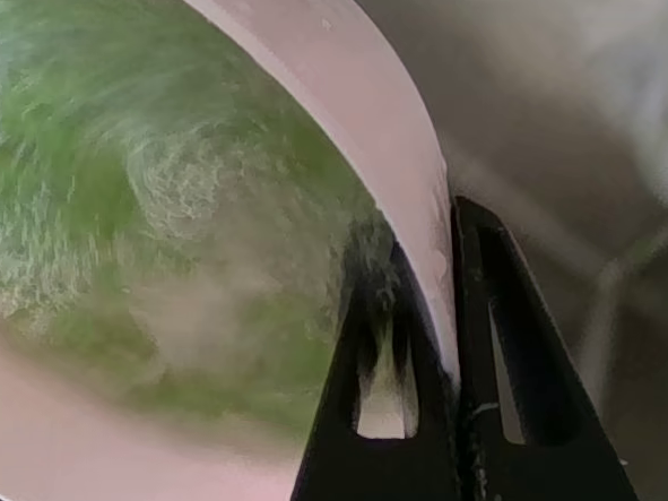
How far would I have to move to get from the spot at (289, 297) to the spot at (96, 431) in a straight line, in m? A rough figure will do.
Roughly 0.07 m.

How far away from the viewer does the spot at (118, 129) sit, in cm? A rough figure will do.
Around 17 cm.

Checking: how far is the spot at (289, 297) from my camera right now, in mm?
It's 174 mm away.

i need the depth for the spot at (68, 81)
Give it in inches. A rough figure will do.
The depth is 6 in.

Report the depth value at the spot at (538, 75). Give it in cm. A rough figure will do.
About 42 cm.

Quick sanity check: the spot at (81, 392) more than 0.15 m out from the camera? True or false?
True.

